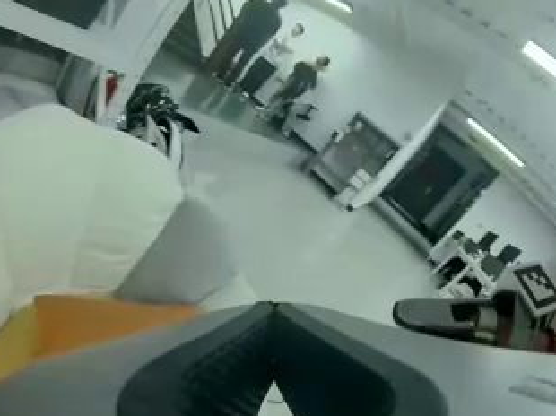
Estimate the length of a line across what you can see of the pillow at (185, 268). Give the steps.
Real size ≈ 20.0 cm
Edge pixels: (153, 245), (216, 291)
Size in pixels = √((216 - 153)² + (291 - 245)²) = 78 px
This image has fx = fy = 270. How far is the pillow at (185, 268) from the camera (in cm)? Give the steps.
Distance from the camera = focal length × real size / size in pixels = 270 × 20.0 / 78 = 69.2 cm
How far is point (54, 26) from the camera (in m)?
0.573
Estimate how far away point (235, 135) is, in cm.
255.5
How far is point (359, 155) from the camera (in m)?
4.118
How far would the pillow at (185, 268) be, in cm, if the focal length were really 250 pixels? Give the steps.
Distance from the camera = focal length × real size / size in pixels = 250 × 20.0 / 78 = 64.1 cm
